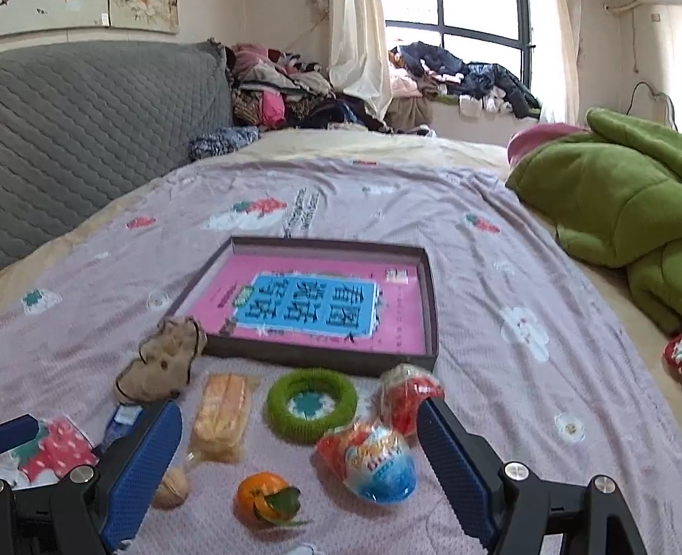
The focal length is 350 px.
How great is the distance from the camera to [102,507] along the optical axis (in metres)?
0.050

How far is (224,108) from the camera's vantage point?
5.137 feet

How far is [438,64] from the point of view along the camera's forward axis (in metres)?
2.550

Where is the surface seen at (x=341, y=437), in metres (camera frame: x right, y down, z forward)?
(0.002, 0.110, 0.222)

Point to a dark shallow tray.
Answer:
(431, 309)

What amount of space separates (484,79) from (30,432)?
3.172 m

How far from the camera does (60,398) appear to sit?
0.255 m

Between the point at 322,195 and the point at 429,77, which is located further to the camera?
the point at 429,77

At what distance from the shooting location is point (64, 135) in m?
0.659

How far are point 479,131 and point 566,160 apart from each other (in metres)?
2.258

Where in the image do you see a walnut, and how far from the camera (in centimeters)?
(173, 486), 18.5 centimeters

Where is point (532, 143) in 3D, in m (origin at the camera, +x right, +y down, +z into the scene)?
(0.500, -0.351, 0.743)

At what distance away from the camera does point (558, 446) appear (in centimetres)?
23.1

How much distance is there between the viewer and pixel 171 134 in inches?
45.69

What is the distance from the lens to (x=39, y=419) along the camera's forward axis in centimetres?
22.6

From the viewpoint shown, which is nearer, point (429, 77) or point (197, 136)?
point (197, 136)

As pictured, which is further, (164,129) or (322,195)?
(164,129)

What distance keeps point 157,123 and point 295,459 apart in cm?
128.3

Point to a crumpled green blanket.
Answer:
[653,219]

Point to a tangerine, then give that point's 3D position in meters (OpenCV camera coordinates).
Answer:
(263,494), at (-0.047, 0.138, 0.184)

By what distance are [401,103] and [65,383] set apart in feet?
8.915

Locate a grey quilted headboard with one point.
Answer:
[24,140]
